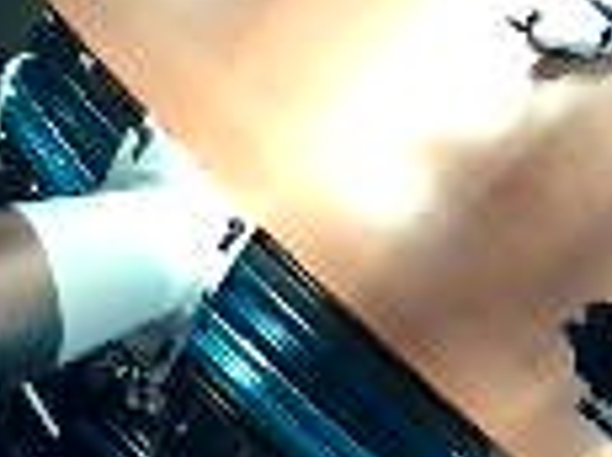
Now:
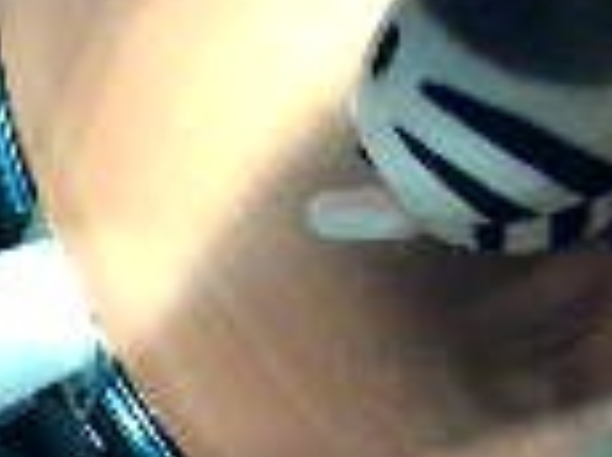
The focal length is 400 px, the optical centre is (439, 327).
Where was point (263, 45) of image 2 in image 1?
out of view
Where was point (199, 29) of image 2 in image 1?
out of view
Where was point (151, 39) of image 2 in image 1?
out of view
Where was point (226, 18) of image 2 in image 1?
out of view
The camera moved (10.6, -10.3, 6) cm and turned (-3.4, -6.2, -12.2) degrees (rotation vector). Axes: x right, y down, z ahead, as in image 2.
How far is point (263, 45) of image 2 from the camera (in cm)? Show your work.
Match in image 1: out of view, so can't triangulate
Estimated depth ≈ 9.6 cm
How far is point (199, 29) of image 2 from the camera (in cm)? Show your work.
Match in image 1: out of view, so can't triangulate
Estimated depth ≈ 9.9 cm
